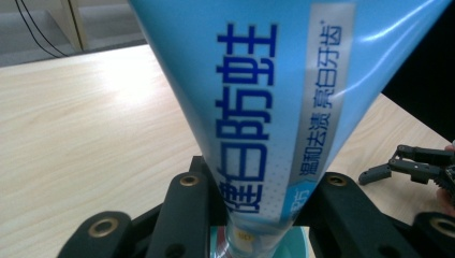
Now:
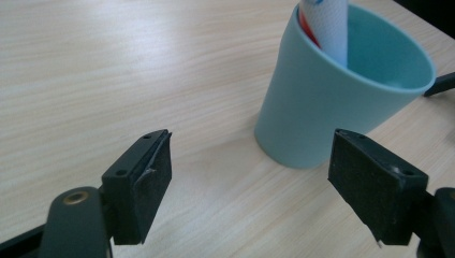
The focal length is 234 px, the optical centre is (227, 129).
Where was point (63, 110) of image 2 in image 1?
out of view
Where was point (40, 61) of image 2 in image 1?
out of view
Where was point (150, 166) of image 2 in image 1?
on the gripper
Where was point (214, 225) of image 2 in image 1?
out of view
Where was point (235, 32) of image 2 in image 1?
[172, 137]
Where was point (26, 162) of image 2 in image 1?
out of view
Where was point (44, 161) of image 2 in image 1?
out of view
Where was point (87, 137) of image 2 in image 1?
out of view
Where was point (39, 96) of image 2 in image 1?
out of view
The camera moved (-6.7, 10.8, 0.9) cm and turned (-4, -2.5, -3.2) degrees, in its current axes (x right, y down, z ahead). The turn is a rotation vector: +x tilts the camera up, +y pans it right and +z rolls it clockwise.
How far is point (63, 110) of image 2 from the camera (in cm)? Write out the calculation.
In image 1: out of view, so can't triangulate
Estimated depth ~ 17.8 cm
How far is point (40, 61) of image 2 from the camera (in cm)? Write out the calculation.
In image 1: out of view, so can't triangulate
Estimated depth ~ 19.9 cm
